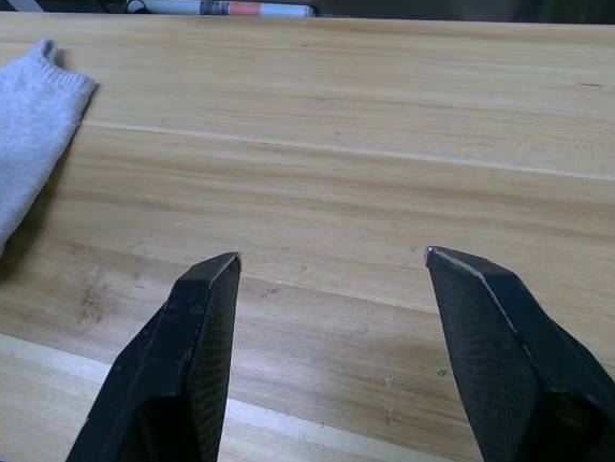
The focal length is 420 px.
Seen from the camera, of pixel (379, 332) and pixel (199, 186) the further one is pixel (199, 186).
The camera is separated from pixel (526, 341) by 6 cm.
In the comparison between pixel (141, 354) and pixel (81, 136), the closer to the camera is pixel (141, 354).
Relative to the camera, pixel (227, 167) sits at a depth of 24 cm.
